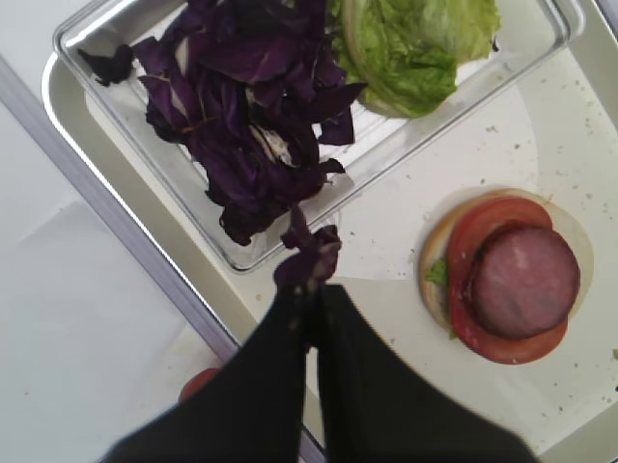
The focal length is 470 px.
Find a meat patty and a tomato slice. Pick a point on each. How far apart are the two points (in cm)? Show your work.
Meat patty: at (524, 284), depth ~ 24.6 cm
Tomato slice: at (494, 212), depth ~ 25.1 cm
Offset across the image ~ 3.9 cm
Depth offset = 25.1 - 24.6 = 0.5 cm
Distance = sqrt(offset across the image**2 + depth offset**2) = sqrt(3.9**2 + 0.5**2) = 3.9 cm
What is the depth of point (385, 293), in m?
0.28
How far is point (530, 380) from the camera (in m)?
0.30
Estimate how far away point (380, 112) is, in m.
0.26
